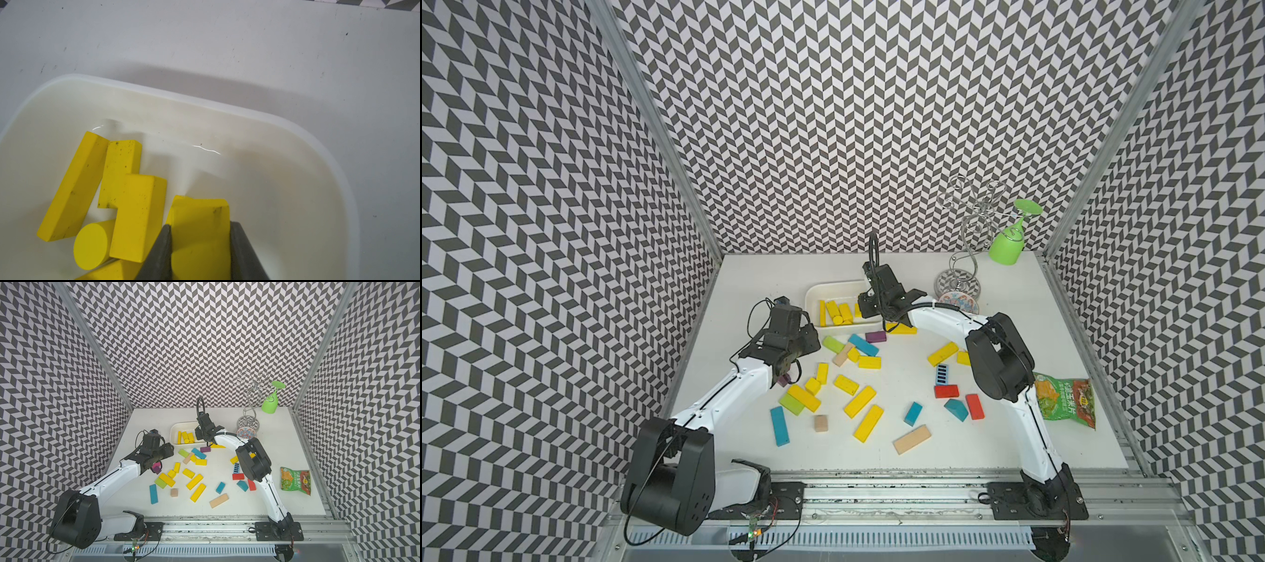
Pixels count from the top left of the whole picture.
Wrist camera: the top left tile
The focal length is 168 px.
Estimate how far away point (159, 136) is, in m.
0.18
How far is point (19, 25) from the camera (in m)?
0.29
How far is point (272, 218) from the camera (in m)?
0.14
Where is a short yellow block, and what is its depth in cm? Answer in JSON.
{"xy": [201, 210], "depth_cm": 8.2}
